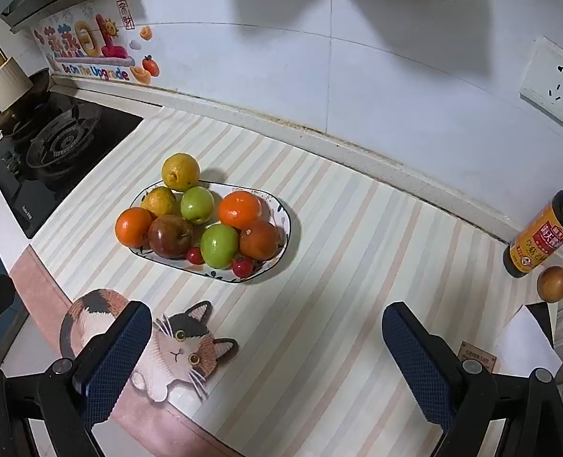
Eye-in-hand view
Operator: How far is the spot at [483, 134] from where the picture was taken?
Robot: Around 33 cm.
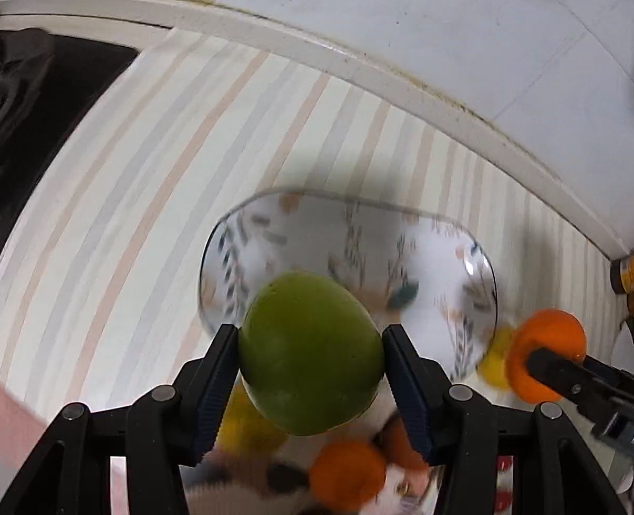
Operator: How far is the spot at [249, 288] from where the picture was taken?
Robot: Around 26 cm.
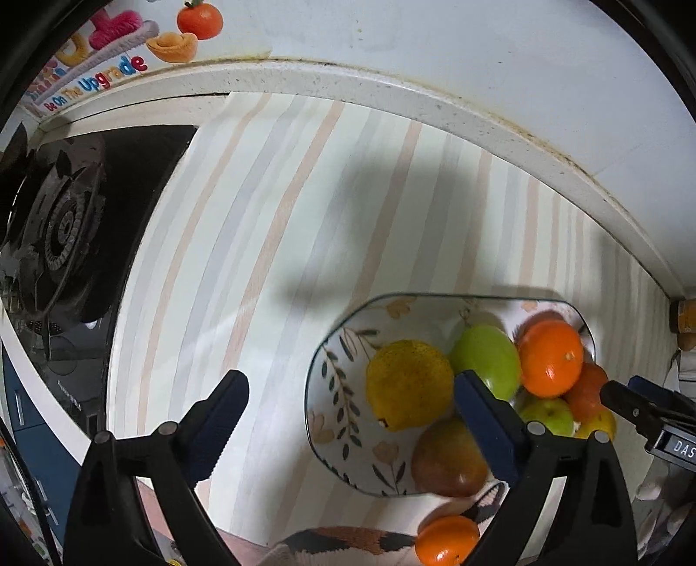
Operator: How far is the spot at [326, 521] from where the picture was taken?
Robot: Around 18 cm.
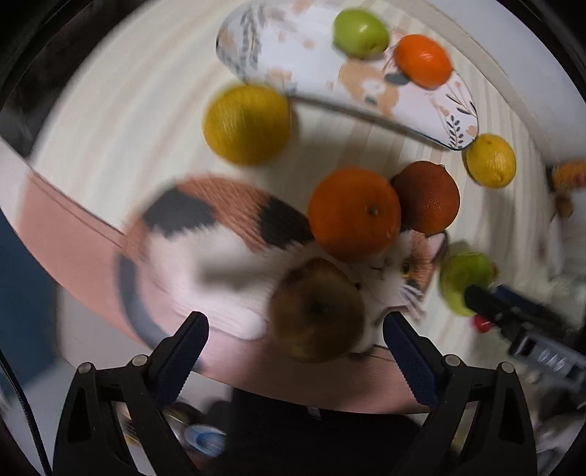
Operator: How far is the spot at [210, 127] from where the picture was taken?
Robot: Around 10 cm.
